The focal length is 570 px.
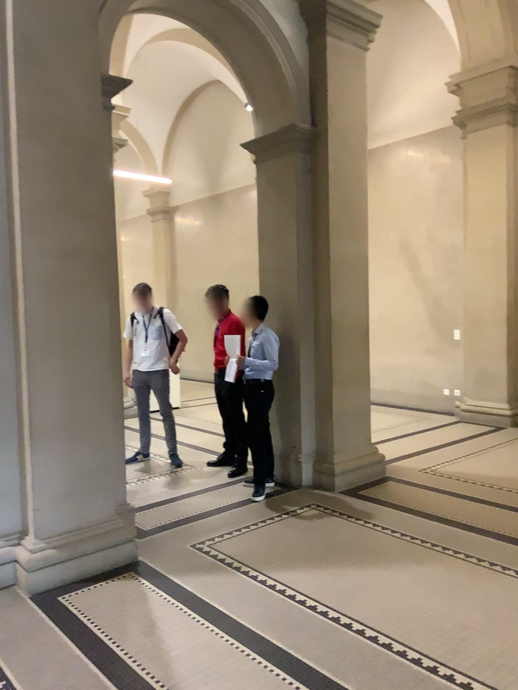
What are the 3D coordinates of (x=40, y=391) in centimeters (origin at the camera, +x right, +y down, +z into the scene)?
(-130, 32, 343)

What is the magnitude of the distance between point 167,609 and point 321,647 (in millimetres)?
855

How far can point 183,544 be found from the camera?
383cm

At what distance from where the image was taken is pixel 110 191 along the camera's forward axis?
145 inches

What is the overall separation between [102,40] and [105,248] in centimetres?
128

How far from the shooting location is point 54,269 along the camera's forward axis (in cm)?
343

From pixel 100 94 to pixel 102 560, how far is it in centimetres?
291

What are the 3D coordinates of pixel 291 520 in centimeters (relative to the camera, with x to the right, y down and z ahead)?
(25, 136, 427)

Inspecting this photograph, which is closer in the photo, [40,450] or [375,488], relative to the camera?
[40,450]

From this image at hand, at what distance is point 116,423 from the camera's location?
373 centimetres

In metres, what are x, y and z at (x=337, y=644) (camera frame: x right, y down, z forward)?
(0.37, 1.44, 2.68)

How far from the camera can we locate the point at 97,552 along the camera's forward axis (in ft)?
11.6

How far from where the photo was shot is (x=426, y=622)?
284 centimetres

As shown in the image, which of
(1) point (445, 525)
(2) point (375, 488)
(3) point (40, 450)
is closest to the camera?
(3) point (40, 450)

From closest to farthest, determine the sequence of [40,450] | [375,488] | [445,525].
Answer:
[40,450], [445,525], [375,488]

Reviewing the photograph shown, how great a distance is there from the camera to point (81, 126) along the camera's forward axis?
11.5ft

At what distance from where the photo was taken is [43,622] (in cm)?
294

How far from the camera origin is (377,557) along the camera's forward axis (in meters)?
3.58

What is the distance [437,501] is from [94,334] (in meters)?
2.89

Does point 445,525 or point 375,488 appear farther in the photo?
point 375,488

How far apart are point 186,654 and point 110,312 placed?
204cm

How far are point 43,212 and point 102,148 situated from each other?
581 mm

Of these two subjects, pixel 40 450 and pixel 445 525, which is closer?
pixel 40 450
